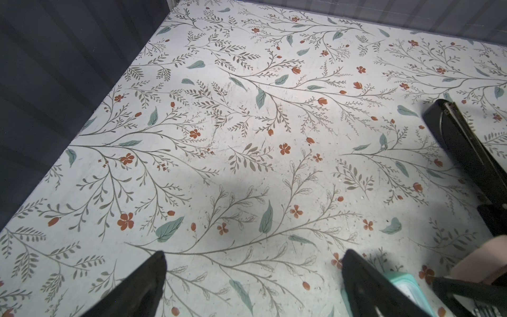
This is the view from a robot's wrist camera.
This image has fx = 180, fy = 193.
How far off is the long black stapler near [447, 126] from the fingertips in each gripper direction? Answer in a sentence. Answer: Relative to the jaws and in their own frame, the long black stapler near [447, 126] is 27.0 centimeters right, 1.6 centimeters up and 17.2 centimeters forward.
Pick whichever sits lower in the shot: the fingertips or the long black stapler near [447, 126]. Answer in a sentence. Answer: The fingertips are lower in the shot.
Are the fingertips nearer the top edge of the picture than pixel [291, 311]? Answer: Yes.
